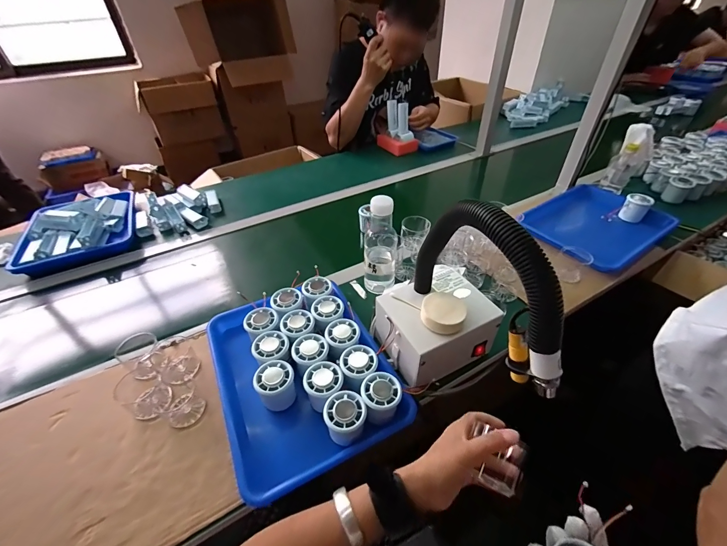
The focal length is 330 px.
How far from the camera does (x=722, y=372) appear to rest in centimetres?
43.0

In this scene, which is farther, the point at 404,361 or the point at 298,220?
the point at 298,220

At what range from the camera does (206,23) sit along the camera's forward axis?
2028 millimetres

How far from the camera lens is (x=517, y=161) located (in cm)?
183.8

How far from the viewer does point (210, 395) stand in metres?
0.51

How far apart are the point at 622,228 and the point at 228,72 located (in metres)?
2.40

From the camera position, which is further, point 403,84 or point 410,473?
point 403,84

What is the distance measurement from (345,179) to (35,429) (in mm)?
1011

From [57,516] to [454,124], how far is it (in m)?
1.64

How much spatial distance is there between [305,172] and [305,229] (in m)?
0.31

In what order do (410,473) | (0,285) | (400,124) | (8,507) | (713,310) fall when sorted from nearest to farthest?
(410,473), (8,507), (713,310), (0,285), (400,124)

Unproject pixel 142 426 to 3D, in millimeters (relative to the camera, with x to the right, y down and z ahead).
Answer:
(-325, 226, 480)

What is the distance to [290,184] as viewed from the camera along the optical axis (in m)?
1.13

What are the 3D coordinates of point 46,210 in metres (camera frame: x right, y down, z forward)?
(-0.833, -0.163, 0.856)

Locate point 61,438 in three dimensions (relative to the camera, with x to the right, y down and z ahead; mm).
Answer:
(-434, 238, 468)

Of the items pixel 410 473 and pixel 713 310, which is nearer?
pixel 410 473

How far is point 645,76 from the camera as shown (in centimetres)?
187.4

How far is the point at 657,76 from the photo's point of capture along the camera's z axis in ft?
5.95

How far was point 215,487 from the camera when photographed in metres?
0.42

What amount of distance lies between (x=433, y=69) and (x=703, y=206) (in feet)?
6.04

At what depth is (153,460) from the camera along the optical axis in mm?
447

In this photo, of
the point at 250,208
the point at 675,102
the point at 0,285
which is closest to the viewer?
the point at 0,285

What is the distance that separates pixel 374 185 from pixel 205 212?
0.51 m
